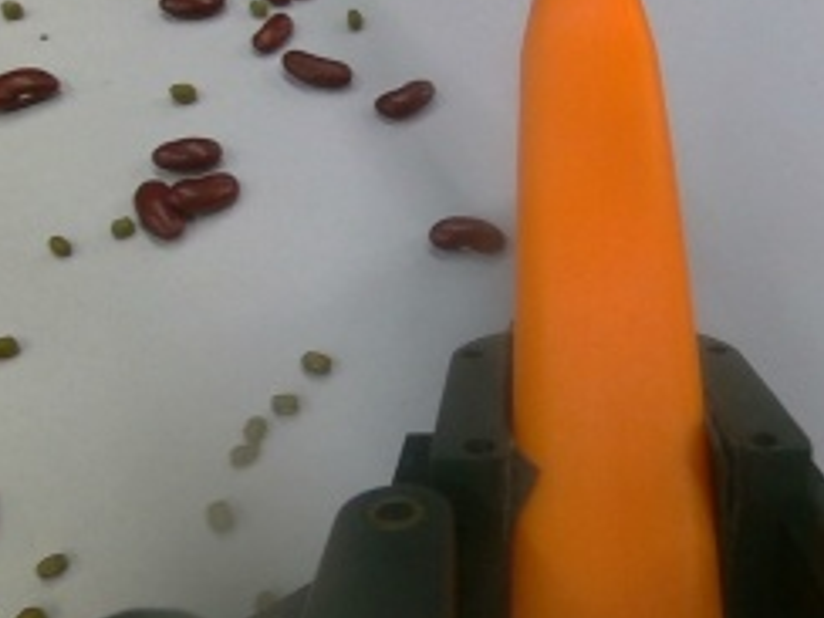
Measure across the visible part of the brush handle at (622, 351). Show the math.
True size ~ 2.1 cm
Edge pixels: (514, 355), (696, 349)
Apparent size = sqrt((696 - 514)**2 + (355 - 349)**2) = 182 px
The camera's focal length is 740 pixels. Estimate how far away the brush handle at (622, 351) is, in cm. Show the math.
Distance = focal length * true size / apparent size = 740 * 2.1 / 182 = 8.5 cm
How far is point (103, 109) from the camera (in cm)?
17.3
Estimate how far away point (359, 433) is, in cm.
14.6
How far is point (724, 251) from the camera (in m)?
0.181
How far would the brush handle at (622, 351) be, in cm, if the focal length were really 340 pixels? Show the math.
Distance = focal length * true size / apparent size = 340 * 2.1 / 182 = 3.9 cm
